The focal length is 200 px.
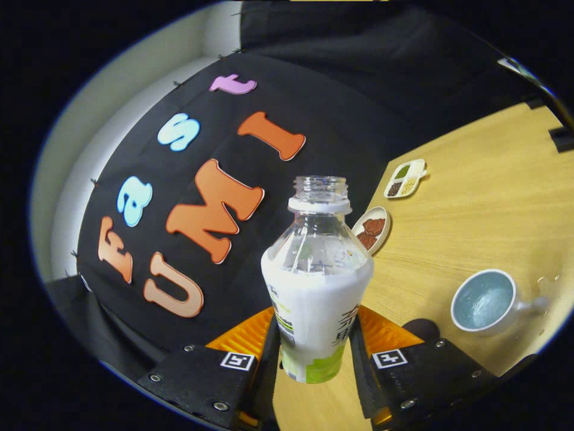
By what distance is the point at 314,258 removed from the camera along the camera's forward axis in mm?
86

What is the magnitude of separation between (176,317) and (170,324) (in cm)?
7.2

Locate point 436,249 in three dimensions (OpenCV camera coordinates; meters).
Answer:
(0.289, 0.074, 0.295)

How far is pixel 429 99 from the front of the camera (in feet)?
2.121

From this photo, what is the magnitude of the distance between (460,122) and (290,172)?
3.095 ft

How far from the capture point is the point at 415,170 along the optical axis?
53.4cm

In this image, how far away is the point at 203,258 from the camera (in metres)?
0.717

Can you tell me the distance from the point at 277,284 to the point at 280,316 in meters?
0.032

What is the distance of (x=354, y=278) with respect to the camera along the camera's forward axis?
80 mm

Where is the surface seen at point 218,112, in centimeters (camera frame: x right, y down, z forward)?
(-36.3, -59.0, 81.5)

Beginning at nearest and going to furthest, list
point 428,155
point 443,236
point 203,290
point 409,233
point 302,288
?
point 302,288 < point 443,236 < point 409,233 < point 428,155 < point 203,290

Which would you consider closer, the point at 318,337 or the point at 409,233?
the point at 318,337

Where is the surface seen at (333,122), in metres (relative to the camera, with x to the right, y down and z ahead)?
(0.203, -0.511, 0.817)

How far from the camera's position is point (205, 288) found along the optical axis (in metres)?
0.705

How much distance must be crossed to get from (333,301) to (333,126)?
92.4cm

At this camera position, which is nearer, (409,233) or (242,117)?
(409,233)

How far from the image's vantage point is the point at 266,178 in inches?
30.26

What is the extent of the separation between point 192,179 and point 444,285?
2.981 ft

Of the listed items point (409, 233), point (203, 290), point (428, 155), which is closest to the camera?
point (409, 233)

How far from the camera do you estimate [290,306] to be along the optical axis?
0.088 meters

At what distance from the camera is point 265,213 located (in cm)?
75.0

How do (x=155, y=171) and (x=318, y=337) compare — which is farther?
(x=155, y=171)

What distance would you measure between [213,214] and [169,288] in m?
0.438
